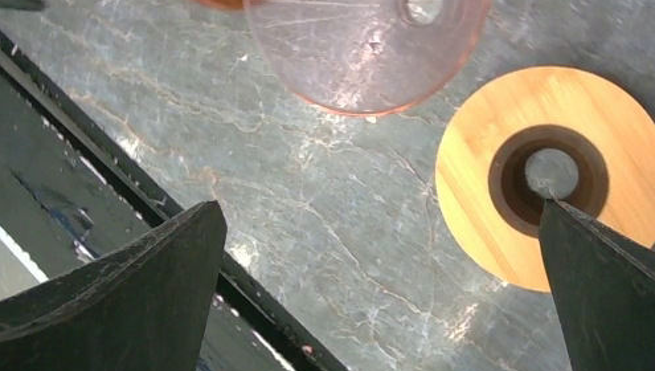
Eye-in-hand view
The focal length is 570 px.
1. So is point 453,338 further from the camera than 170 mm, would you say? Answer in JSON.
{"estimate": true}
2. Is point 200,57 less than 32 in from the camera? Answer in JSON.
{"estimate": true}
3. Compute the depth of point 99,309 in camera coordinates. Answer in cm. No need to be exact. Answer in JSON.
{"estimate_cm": 9}
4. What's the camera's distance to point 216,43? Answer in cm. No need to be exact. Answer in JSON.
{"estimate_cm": 39}
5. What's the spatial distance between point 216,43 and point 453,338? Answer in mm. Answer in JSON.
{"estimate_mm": 250}
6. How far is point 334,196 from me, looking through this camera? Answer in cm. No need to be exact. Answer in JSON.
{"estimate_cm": 38}
